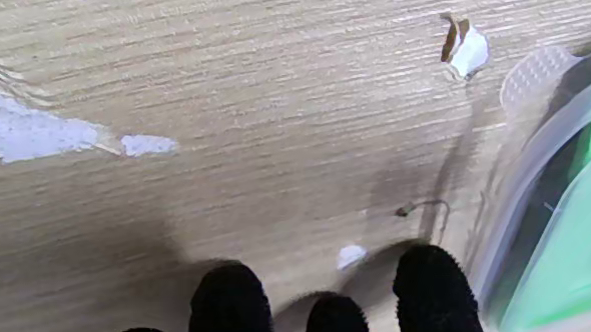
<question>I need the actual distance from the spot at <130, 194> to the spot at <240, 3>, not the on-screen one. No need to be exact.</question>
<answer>4 cm</answer>
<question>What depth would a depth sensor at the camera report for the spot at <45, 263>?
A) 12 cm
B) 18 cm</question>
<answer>A)</answer>
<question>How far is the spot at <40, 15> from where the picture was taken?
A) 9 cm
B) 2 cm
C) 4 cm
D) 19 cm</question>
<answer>A)</answer>
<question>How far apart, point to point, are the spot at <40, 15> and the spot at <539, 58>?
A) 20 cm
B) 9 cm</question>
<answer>B)</answer>
